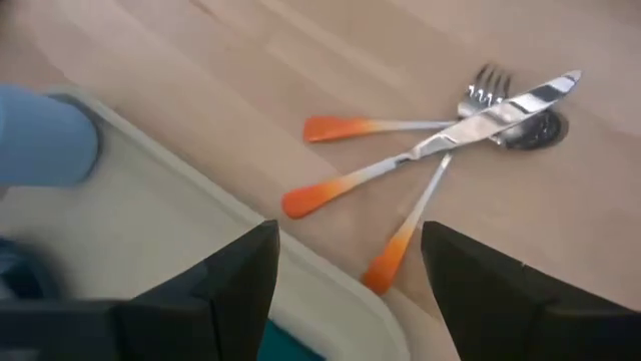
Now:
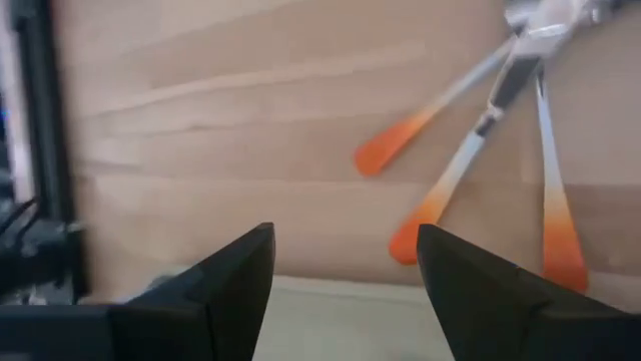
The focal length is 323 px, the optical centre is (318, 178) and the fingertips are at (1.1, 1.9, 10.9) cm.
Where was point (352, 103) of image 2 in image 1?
[330, 82]
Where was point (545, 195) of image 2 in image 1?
[402, 225]
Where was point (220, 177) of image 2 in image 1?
[188, 57]
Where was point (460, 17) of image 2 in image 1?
[435, 84]
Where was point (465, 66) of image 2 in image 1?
[415, 114]
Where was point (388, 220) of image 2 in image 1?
[296, 179]
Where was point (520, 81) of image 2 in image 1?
[437, 149]
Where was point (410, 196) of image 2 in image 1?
[323, 172]
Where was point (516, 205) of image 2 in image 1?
[383, 220]
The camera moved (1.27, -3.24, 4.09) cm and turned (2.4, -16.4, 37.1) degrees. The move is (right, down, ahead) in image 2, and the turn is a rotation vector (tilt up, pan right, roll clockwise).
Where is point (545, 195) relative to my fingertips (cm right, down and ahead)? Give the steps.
Same point in image 1: (402, 225)
Lens distortion: small
Without the rotation = (402, 225) rotated by (-2.4, 16.4, -37.1) degrees = (524, 145)
Parallax in y = 145 - 195 = -50 px
Pixels from centre = 145 - 178 = -33 px
Depth = (focal length * move down - pixels from centre * move ahead) / parallax = (323 * (-3.24) - (-33) * 4.09) / (-50) = (-1046.52 - (-134.97)) / (-50) = -911.55 / (-50) = 18.2 cm
Right of the camera = (x - centre x) * depth / focal length = (545 - 318) * 18.2 / 323 = 12.8 cm
Down from the camera = (y - centre y) * depth / focal length = (195 - 178) * 18.2 / 323 = 1.0 cm
Offset = (right, down, depth) - fingertips = (12.8, 1.0, 18.2) - (1.1, 1.9, 10.9) = (11.7, -0.9, 7.3) cm
Is that point where the fingertips would close? no
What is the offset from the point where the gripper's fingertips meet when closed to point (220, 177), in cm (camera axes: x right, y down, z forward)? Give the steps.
Same point in image 1: (188, 57)
Lens distortion: small
Without the rotation = (188, 57) rotated by (-2.4, 16.4, -37.1) degrees = (245, 147)
Parallax in y = 147 - 177 = -30 px
Pixels from centre = 147 - 178 = -31 px
Depth = (focal length * move down - pixels from centre * move ahead) / parallax = (323 * (-3.24) - (-31) * 4.09) / (-30) = (-1046.52 - (-126.79)) / (-30) = -919.73 / (-30) = 30.7 cm
Right of the camera = (x - centre x) * depth / focal length = (220 - 318) * 30.7 / 323 = -9.3 cm
Down from the camera = (y - centre y) * depth / focal length = (177 - 178) * 30.7 / 323 = -0.1 cm
Offset = (right, down, depth) - fingertips = (-9.3, -0.1, 30.7) - (1.1, 1.9, 10.9) = (-10.4, -2.0, 19.8) cm
Is that point where the fingertips would close? no
